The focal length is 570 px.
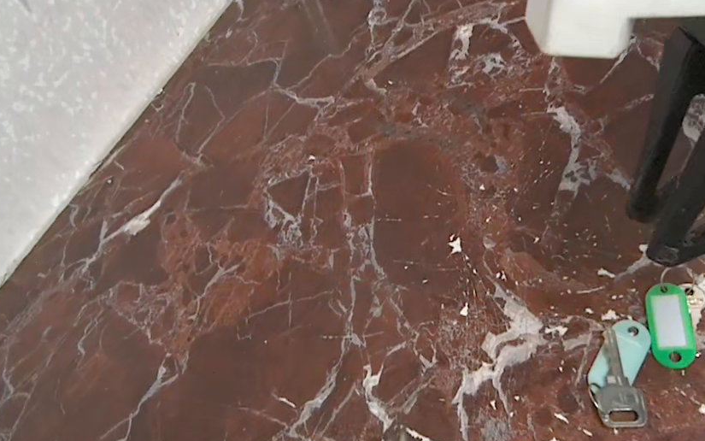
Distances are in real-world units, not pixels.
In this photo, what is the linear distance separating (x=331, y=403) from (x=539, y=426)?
126 mm

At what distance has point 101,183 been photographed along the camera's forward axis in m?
0.585

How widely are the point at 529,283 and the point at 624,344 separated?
6.8 cm

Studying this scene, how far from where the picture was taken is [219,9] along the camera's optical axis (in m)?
0.738

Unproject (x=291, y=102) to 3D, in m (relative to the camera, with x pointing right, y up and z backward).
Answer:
(-0.056, 0.107, -0.566)

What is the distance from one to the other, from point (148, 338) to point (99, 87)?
0.319 meters

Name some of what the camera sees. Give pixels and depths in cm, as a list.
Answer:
- bright green tag [672, 323]: 31.1 cm

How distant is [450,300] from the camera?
0.373 m

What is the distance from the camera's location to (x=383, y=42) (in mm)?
578

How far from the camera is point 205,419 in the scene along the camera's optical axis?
38.3cm

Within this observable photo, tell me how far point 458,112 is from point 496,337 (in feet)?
0.664

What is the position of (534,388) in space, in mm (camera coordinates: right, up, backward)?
(105, -89, -320)

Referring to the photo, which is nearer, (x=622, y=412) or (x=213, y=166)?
(x=622, y=412)

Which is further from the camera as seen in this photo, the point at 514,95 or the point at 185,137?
the point at 185,137

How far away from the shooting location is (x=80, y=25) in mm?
620

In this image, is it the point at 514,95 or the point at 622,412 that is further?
the point at 514,95

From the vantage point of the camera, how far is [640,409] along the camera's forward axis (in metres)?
0.291

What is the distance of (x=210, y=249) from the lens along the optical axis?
47.8 cm
